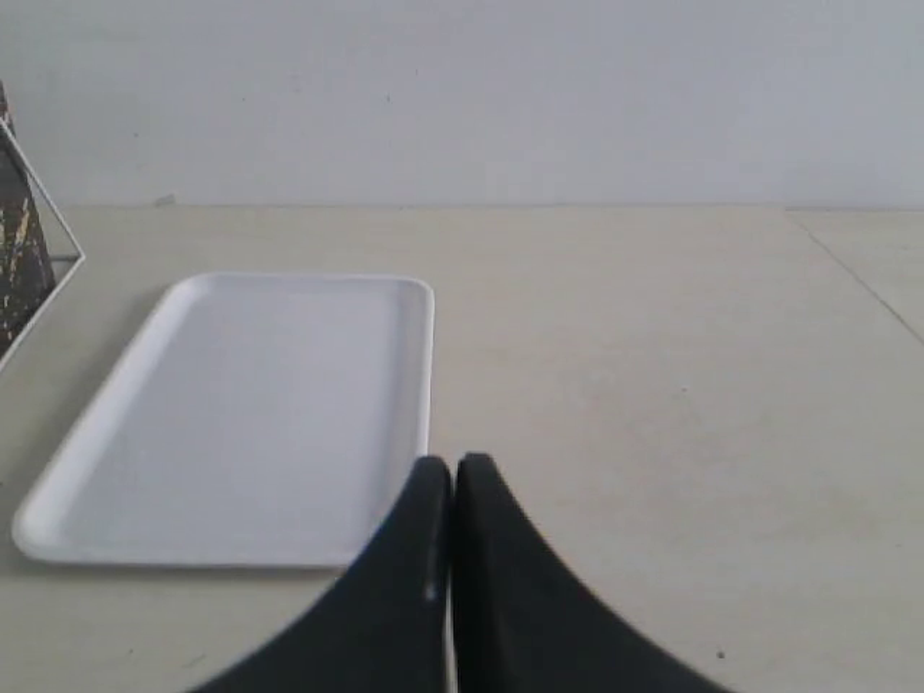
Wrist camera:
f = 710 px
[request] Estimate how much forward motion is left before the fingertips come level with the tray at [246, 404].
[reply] ~11.2 in
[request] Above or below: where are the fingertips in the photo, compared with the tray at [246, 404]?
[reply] Below
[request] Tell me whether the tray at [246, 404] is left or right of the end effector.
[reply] Left
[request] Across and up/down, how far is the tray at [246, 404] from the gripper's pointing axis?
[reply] Left: 4.9 in and down: 5.0 in
